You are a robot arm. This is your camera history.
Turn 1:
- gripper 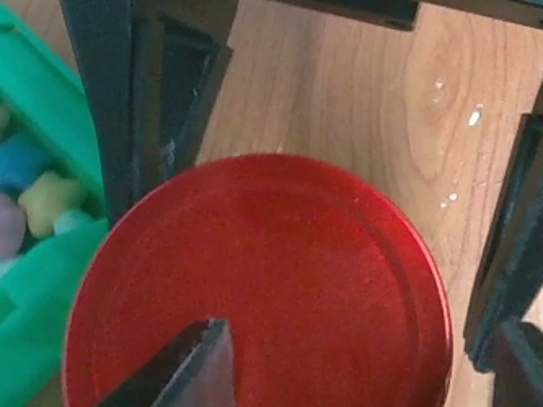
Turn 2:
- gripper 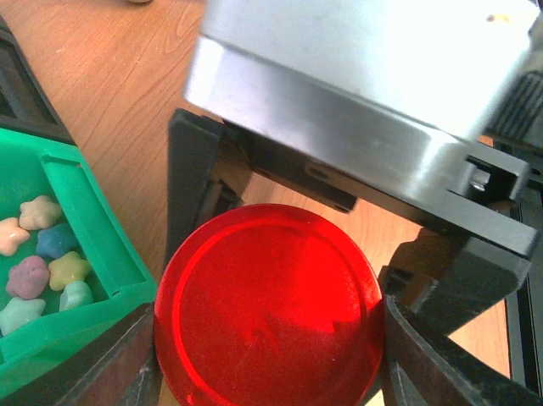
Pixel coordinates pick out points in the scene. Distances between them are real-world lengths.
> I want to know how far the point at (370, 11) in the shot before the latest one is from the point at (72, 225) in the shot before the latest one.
12.6 centimeters
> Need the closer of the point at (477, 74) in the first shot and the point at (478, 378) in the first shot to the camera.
the point at (478, 378) in the first shot
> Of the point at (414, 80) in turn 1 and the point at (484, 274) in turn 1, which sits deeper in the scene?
the point at (414, 80) in turn 1
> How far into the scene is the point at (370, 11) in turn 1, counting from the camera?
15.7 centimeters
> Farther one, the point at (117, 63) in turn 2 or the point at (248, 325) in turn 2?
the point at (117, 63) in turn 2
